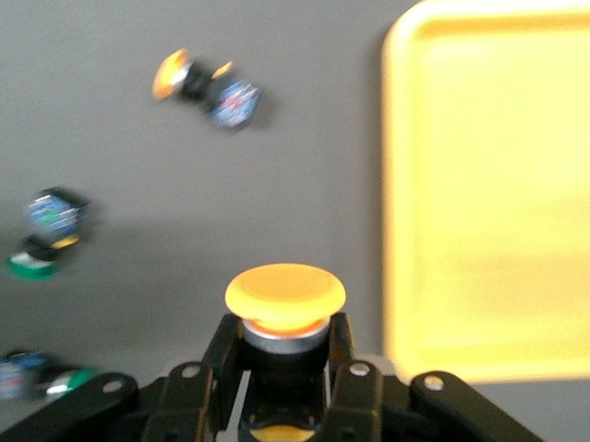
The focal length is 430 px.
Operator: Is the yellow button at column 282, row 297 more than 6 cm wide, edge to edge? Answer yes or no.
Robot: No
